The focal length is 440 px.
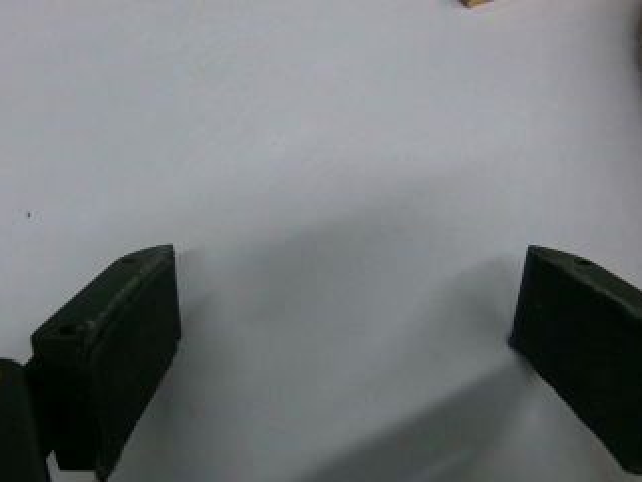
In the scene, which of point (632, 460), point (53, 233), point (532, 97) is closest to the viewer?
point (632, 460)

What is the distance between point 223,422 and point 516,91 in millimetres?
136

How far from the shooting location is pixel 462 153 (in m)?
0.136

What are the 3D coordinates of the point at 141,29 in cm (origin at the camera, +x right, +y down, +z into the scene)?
(-6.5, -7.7, 15.5)

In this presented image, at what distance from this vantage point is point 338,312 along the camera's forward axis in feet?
0.388

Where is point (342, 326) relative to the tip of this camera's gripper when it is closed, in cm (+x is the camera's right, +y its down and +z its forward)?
(-0.1, 1.5, 0.3)

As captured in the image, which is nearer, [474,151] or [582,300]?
[582,300]

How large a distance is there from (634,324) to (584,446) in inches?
1.49

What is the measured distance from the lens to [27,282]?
4.59 inches

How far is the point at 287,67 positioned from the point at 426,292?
0.288ft

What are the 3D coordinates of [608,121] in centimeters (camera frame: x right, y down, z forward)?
(9.5, -3.9, 14.6)

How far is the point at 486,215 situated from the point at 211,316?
0.085m

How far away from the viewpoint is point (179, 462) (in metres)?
0.100

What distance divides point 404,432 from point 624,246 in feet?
0.283

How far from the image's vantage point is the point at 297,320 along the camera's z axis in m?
0.116

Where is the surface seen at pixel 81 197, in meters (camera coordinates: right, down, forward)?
(-0.070, -0.013, 0.124)

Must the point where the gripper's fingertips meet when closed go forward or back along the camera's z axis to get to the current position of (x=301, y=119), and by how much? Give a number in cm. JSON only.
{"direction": "forward", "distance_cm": 2.5}

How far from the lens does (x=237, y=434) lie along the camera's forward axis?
107 millimetres

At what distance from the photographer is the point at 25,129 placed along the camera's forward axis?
0.135 m

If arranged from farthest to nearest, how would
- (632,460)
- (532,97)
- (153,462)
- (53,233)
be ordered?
(532,97) > (53,233) > (153,462) > (632,460)

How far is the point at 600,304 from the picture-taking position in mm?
75

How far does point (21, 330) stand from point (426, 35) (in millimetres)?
152

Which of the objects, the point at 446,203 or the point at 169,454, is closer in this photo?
the point at 169,454

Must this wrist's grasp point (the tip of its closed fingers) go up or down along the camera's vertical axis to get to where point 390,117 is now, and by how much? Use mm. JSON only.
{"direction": "up", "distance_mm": 47}

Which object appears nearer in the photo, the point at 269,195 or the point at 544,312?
the point at 544,312

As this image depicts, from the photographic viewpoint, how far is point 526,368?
0.322 ft

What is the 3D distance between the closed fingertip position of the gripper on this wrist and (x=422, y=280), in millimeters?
24
